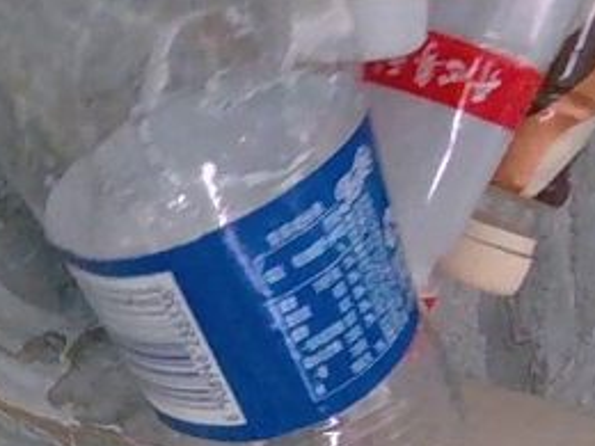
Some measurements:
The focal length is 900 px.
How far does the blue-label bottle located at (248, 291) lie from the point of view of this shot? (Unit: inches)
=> The depth is 5.4 inches.
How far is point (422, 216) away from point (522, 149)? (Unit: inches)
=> Estimated: 1.8 inches.
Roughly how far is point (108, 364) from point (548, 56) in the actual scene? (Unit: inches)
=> Close to 4.6 inches.
